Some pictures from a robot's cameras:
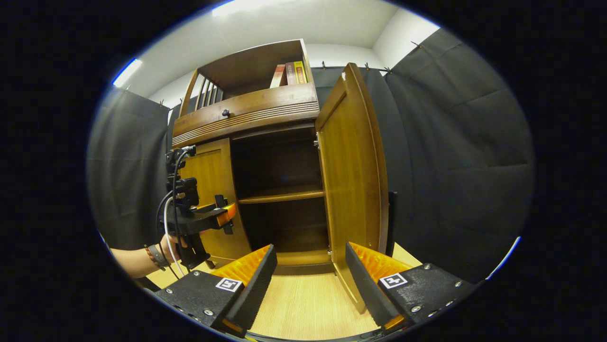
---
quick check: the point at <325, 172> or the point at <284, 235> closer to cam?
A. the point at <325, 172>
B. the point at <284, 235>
A. the point at <325, 172>
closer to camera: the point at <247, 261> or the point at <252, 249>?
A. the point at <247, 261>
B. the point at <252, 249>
A. the point at <247, 261>
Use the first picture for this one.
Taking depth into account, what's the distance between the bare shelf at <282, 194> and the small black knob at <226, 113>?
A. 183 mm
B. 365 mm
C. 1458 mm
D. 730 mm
B. 365 mm
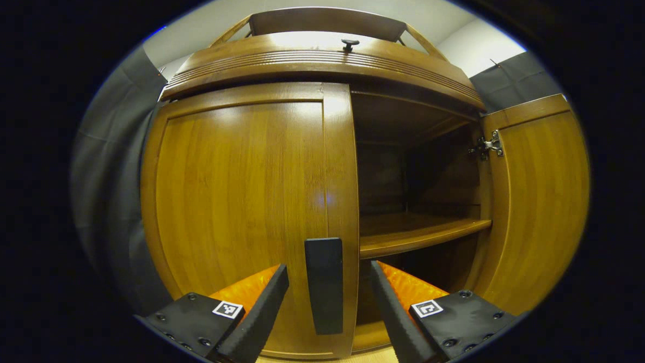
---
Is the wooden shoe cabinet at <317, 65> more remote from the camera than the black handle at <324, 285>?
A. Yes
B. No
A. Yes
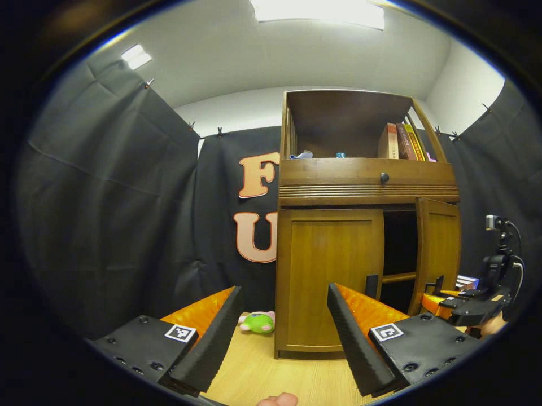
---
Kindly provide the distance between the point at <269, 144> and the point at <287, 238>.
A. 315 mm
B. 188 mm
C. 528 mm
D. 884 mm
D. 884 mm
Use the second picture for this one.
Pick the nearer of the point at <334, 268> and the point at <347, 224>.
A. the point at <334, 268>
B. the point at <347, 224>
A. the point at <334, 268>
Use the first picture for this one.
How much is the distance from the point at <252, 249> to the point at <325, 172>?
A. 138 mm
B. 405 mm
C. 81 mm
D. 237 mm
B. 405 mm
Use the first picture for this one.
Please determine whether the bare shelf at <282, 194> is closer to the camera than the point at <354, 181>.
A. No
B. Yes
A. No
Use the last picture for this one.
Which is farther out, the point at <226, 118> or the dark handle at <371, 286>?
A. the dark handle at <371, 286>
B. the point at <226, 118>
B. the point at <226, 118>
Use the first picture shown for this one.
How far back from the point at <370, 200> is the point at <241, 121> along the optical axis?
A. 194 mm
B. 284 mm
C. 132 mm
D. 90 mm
B. 284 mm
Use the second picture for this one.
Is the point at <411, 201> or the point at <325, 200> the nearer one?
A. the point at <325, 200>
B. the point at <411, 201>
A. the point at <325, 200>
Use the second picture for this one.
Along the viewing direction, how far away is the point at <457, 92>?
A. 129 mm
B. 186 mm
B. 186 mm
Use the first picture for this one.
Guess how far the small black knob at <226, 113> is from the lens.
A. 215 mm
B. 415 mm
B. 415 mm
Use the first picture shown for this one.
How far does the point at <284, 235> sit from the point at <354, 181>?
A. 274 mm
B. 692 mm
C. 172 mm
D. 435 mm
B. 692 mm
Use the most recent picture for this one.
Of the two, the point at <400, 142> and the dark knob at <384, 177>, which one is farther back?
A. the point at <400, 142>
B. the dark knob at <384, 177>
A. the point at <400, 142>
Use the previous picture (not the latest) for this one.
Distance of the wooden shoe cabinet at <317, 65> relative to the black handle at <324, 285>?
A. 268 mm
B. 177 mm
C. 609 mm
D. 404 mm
A. 268 mm
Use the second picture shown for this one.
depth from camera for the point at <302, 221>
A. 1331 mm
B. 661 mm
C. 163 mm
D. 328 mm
C. 163 mm
